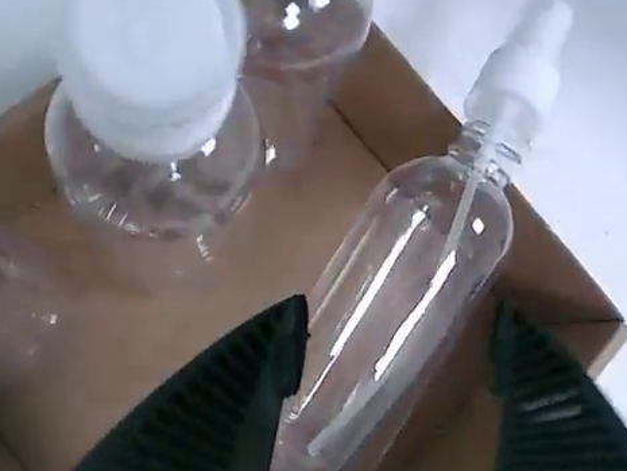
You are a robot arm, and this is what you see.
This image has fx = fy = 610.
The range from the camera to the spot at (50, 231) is 220mm.
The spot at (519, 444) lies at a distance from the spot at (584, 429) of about 11mm.
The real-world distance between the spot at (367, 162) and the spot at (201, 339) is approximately 93mm.
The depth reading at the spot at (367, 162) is 241mm.
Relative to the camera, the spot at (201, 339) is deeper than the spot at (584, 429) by 120mm.
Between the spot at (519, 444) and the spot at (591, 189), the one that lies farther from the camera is the spot at (591, 189).
